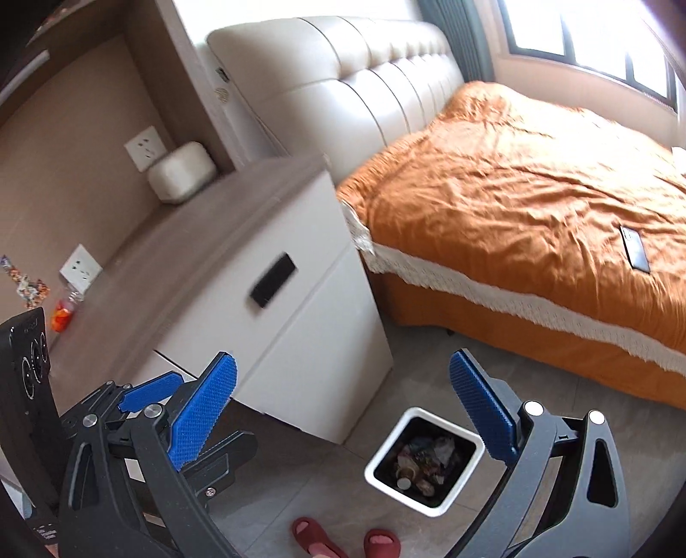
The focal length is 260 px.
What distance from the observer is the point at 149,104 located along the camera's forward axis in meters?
0.384

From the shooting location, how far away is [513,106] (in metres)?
0.932

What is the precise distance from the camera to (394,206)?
659 millimetres

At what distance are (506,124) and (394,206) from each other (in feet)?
2.720

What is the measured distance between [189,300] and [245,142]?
504 mm

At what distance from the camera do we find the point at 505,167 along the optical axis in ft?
2.147

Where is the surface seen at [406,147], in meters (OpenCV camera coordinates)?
(0.215, -0.452, 0.789)

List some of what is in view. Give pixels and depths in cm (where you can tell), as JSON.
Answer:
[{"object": "orange snack wrapper", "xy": [62, 316]}, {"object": "bin", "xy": [461, 434], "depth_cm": 46.3}, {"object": "white drawer cabinet", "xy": [309, 326], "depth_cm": 42.9}]

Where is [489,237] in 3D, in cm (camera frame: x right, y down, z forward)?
(32.8, -9.9, 51.9)

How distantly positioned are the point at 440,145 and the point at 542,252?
0.590m

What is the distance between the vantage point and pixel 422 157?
2.604ft

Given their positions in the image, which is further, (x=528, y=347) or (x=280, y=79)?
(x=528, y=347)

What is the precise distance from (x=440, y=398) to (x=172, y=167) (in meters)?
0.980

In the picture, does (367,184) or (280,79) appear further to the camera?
(367,184)

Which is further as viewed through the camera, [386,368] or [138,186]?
[386,368]

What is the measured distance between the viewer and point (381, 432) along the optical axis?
2.552ft

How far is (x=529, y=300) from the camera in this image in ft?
1.610

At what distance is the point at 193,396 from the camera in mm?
73
